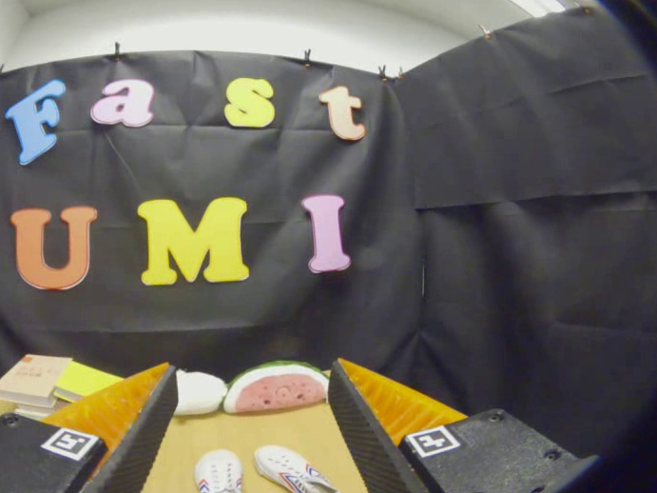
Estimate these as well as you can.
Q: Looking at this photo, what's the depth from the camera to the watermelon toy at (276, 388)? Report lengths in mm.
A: 688 millimetres
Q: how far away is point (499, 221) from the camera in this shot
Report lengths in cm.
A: 87.9 centimetres
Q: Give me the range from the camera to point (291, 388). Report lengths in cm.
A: 70.3 centimetres
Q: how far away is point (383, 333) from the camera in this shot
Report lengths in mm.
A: 1160 millimetres
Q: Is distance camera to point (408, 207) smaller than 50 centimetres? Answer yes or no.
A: No
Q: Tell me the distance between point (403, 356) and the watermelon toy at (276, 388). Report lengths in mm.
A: 677 millimetres
